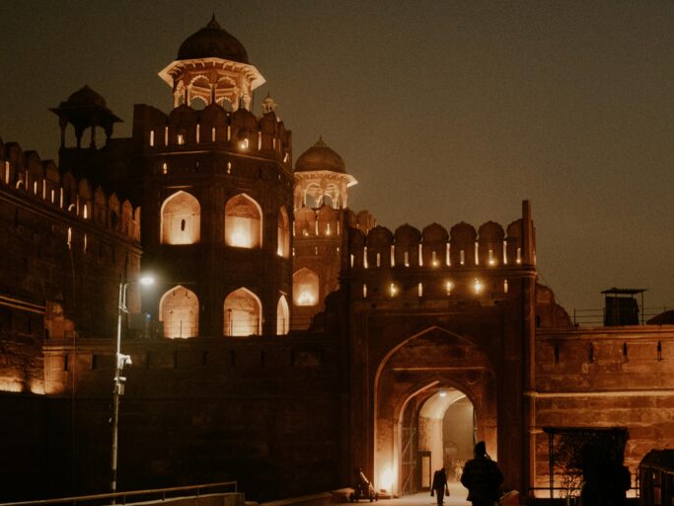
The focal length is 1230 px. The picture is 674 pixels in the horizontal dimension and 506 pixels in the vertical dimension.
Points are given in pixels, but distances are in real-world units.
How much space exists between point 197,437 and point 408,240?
681 centimetres

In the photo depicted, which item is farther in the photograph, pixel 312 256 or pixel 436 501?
pixel 312 256

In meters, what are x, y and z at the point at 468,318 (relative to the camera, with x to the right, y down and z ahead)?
(2.99, 1.50, 27.98)

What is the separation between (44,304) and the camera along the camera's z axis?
99.0ft

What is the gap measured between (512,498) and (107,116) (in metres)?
19.8

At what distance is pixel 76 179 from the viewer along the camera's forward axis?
35367mm

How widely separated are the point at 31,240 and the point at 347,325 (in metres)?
8.15

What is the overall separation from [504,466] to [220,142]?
13937 mm

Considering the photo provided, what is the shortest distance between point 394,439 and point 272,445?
2.85 metres

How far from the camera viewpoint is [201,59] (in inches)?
1484

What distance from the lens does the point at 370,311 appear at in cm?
2854

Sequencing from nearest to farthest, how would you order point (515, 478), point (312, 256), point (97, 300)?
point (515, 478), point (97, 300), point (312, 256)

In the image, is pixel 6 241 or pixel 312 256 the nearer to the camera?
pixel 6 241

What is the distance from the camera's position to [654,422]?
26.2 meters

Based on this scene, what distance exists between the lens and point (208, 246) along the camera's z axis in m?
35.6

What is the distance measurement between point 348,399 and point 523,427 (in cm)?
405

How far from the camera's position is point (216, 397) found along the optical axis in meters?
29.0

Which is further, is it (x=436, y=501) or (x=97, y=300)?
(x=97, y=300)

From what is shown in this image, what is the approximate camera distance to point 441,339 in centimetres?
2890

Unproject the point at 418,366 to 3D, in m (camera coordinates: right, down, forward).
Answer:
(1.94, 2.68, 29.07)

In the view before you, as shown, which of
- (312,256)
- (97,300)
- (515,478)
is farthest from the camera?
(312,256)

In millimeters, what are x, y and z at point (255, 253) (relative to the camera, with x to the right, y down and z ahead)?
(-2432, 15, 36394)

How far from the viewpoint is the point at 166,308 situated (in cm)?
3569
